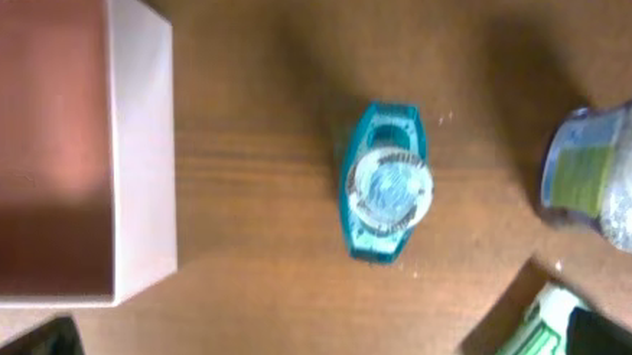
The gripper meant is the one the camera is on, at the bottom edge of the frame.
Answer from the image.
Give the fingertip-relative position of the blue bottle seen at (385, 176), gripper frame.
2.7cm right, 0.1cm up, 7.6cm forward

